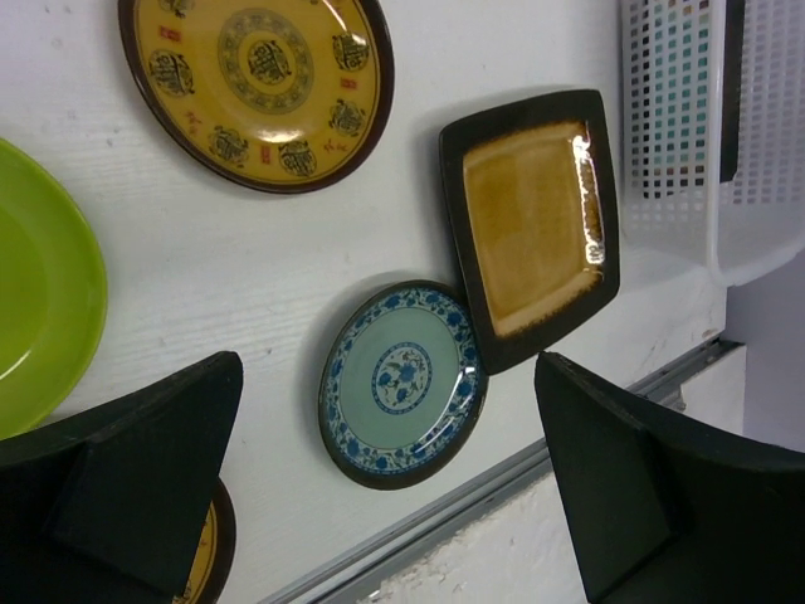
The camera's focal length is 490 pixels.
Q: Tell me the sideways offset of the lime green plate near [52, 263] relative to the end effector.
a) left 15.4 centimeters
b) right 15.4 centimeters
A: a)
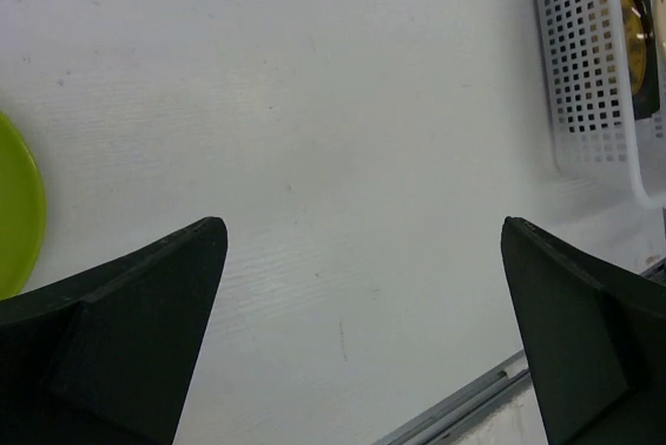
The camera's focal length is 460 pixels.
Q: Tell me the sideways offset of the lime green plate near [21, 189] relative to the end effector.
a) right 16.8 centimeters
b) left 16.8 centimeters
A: b)
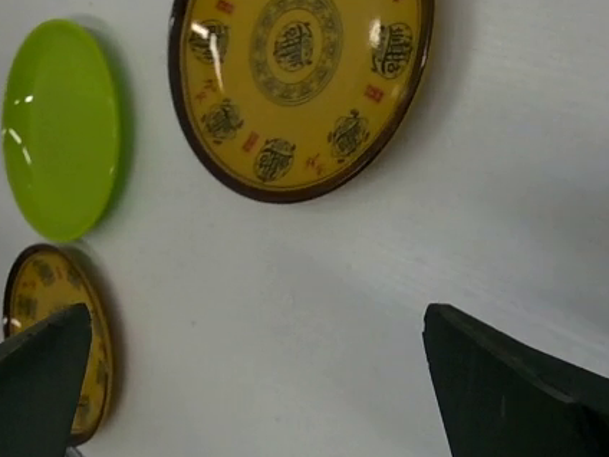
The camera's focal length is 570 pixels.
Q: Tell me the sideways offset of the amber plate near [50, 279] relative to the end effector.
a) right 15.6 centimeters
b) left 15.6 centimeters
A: b)
